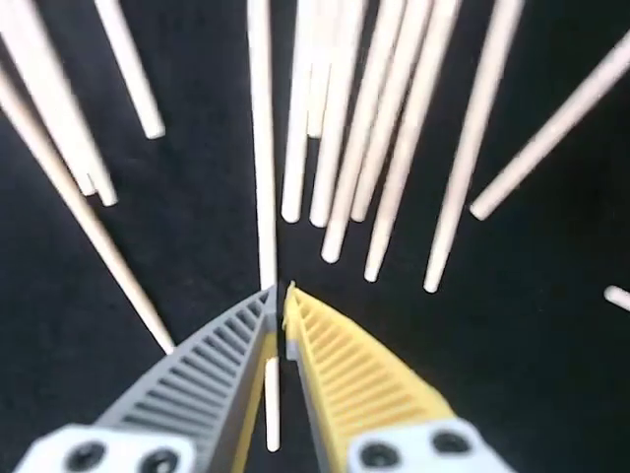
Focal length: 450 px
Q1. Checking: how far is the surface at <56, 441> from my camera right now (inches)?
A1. 2.8in

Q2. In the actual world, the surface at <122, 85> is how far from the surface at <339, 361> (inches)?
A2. 4.1in

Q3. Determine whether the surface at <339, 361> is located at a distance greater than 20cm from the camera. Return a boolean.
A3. false

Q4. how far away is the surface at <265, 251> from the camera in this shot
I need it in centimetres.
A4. 16.0cm

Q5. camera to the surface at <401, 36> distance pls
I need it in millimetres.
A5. 131mm

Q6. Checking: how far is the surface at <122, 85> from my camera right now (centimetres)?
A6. 13.8cm

